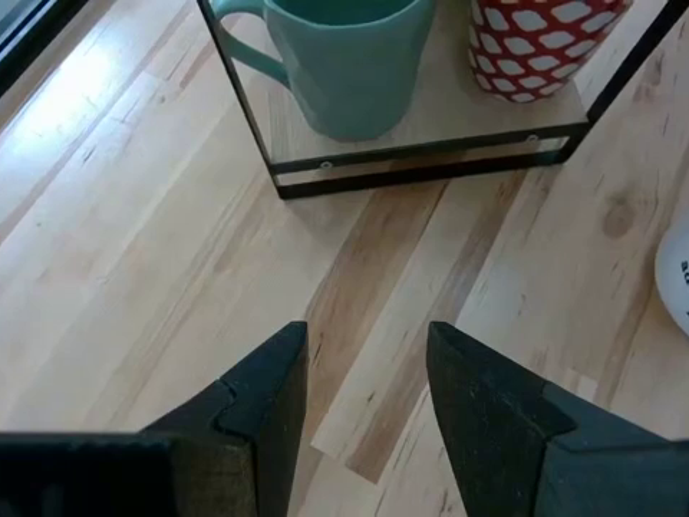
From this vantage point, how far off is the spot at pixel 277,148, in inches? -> 11 in
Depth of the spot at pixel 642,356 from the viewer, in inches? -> 11 in
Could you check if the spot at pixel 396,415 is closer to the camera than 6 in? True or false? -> false
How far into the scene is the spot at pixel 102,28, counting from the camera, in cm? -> 40 cm
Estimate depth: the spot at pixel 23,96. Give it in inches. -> 15 in
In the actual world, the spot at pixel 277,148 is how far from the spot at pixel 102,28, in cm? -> 24 cm
